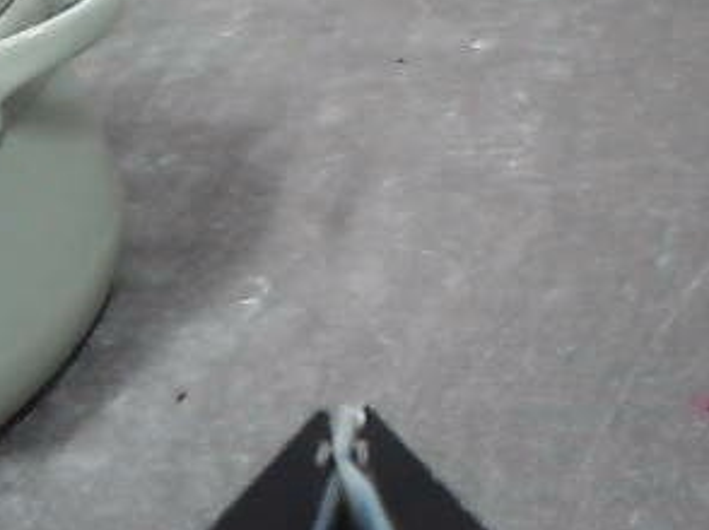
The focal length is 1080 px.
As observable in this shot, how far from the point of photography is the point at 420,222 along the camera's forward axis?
400 millimetres

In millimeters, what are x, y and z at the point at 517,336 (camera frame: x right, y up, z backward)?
(50, -22, -337)

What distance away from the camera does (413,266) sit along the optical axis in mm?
379

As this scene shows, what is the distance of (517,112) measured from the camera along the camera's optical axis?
0.456m

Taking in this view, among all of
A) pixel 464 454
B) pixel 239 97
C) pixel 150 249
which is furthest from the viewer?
pixel 239 97

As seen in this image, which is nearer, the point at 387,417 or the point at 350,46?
the point at 387,417

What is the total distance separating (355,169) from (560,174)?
0.085 meters

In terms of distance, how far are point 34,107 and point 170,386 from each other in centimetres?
9.9

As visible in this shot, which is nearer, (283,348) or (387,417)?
(387,417)

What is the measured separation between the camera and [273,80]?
53.3 centimetres

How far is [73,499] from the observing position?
1.040ft

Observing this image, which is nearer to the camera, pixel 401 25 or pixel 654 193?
pixel 654 193

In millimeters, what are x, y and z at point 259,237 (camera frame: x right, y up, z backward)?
(-36, 11, -415)

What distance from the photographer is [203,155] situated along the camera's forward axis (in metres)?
0.480

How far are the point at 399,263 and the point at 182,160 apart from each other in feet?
0.472

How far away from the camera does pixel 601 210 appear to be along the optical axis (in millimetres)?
383

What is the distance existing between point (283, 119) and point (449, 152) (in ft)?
0.305

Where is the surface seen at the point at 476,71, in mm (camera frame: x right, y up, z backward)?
(56, 89, -495)

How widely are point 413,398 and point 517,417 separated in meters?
0.032

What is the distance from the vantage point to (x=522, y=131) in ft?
1.446

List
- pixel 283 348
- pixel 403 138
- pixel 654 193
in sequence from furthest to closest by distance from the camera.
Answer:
pixel 403 138
pixel 654 193
pixel 283 348

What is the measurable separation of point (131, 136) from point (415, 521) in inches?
17.12

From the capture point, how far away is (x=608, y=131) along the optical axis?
427 millimetres
